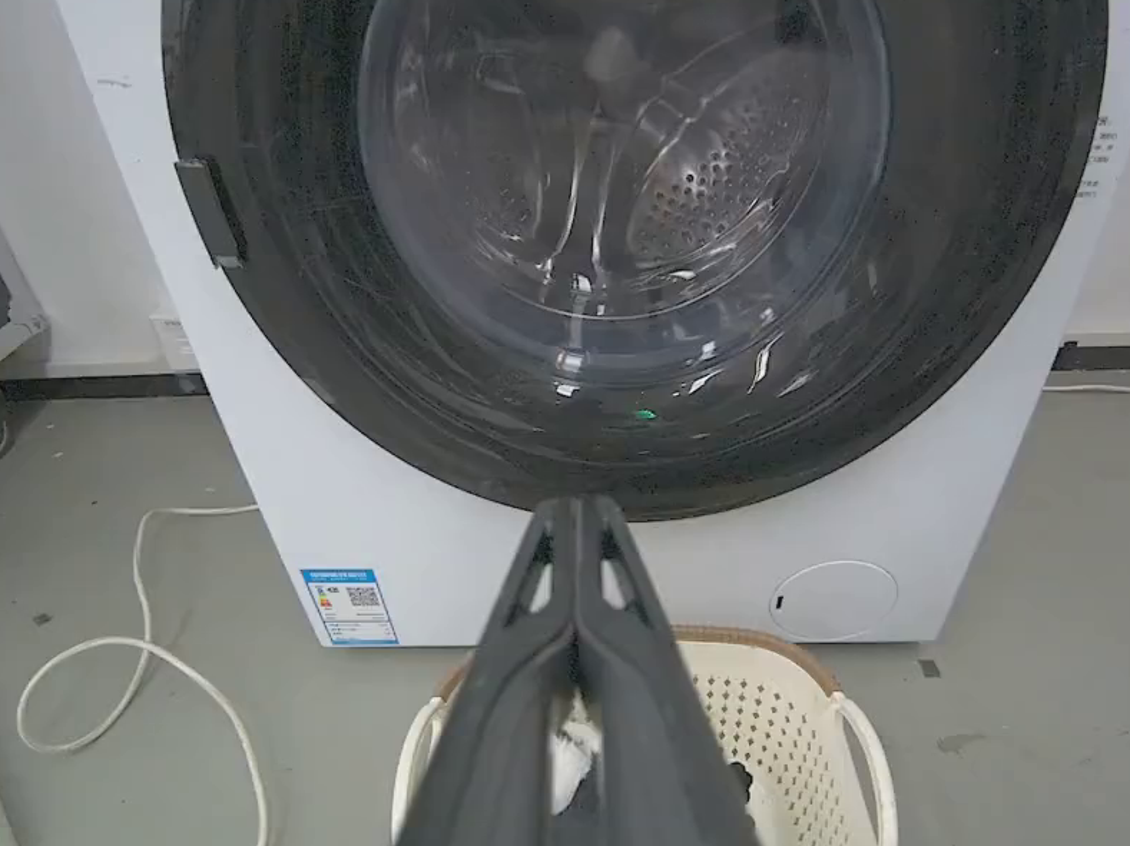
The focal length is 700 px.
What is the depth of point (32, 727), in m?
0.684
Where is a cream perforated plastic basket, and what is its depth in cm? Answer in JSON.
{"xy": [776, 705], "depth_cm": 54.5}
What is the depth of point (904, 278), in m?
0.406
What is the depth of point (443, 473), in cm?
50.9
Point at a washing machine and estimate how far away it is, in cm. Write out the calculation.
Pixel: (636, 239)
Endpoints: (179, 313), (1069, 313)
Size in the image = 1069 − 179 = 890 px
True size ≈ 59.6 cm
Depth = focal length × true size ÷ size in the image = 700 × 59.6 ÷ 890 = 46.9 cm
